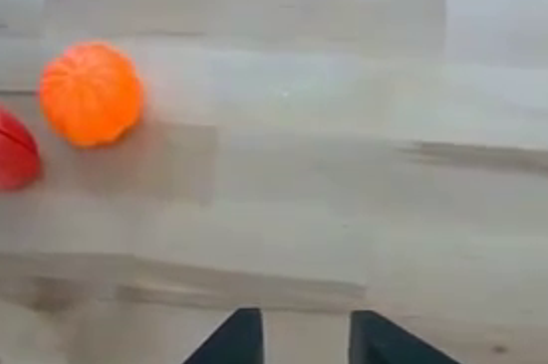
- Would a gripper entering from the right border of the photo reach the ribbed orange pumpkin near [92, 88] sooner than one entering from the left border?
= no
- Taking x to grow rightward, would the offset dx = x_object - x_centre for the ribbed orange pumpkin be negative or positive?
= negative
